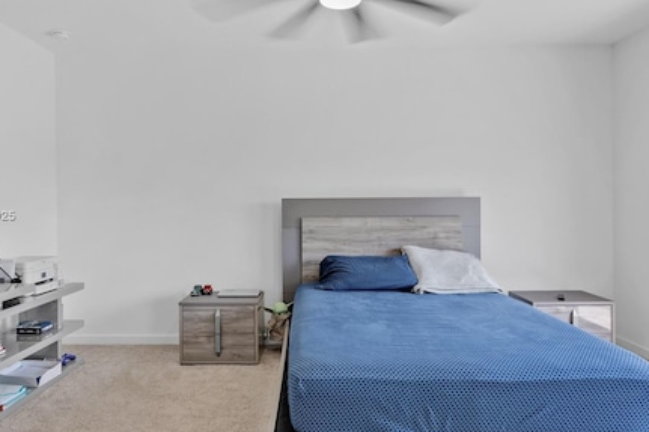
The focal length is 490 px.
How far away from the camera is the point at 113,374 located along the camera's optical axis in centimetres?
354

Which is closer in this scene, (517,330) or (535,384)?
(535,384)

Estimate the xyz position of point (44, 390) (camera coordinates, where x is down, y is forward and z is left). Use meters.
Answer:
(1.16, 3.19, 1.87)

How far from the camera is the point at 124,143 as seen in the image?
4.27m

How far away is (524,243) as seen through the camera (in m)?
4.33

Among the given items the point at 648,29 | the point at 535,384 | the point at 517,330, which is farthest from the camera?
the point at 648,29

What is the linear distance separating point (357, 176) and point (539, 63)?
1.83 m

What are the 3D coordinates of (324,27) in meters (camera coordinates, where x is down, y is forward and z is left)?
(-1.44, 3.76, 0.00)

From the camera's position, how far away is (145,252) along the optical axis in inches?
168

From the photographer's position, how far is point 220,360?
12.5 ft

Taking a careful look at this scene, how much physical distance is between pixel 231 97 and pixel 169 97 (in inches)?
21.5

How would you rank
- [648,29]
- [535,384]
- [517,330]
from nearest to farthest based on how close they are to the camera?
[535,384] < [517,330] < [648,29]

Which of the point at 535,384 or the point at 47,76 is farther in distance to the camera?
the point at 47,76

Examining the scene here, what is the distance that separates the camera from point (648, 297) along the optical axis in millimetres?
3921

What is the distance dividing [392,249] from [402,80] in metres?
1.47

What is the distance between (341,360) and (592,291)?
320 centimetres

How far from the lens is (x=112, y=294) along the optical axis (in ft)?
14.0

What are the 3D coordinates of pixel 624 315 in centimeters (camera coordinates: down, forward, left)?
(83, 421, -250)

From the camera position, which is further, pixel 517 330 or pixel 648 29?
pixel 648 29

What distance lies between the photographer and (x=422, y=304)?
10.3 feet

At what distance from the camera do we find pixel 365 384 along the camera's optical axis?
6.29ft

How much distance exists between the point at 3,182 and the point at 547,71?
450 centimetres

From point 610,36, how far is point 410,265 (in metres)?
2.48
